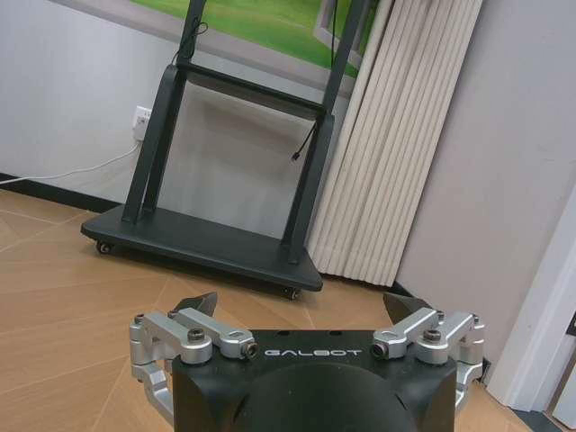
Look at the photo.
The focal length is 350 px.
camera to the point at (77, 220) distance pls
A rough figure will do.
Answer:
4 feet
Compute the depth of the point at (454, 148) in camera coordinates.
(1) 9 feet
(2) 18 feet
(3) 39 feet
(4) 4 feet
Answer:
(4)
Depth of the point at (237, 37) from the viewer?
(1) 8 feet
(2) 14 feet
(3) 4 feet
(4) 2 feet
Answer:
(3)
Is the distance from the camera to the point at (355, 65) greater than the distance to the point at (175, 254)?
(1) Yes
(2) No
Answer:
(1)
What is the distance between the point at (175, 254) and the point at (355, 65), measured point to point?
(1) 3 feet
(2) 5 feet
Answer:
(1)
